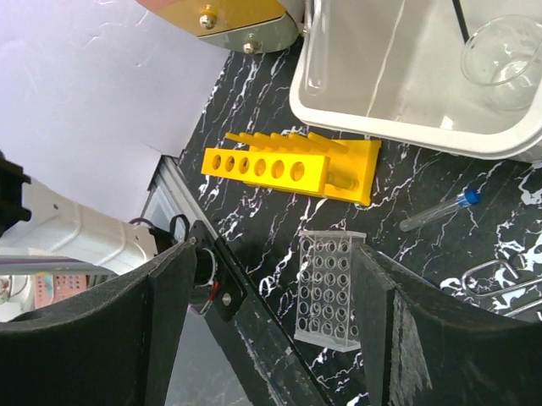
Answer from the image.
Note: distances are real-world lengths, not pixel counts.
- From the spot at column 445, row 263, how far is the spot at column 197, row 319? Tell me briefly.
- I'd say 45.9 cm.
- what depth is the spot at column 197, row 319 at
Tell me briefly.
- Somewhere near 66.5 cm.
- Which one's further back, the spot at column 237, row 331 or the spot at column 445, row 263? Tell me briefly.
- The spot at column 237, row 331, by depth.
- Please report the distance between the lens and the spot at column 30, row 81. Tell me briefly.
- Looks like 63.2 cm.
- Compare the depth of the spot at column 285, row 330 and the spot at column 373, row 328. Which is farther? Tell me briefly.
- The spot at column 285, row 330 lies farther out.
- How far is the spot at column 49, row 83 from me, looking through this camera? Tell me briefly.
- It's roughly 64.7 cm from the lens.
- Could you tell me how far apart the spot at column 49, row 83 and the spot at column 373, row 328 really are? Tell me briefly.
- Around 72.0 cm, point to point.
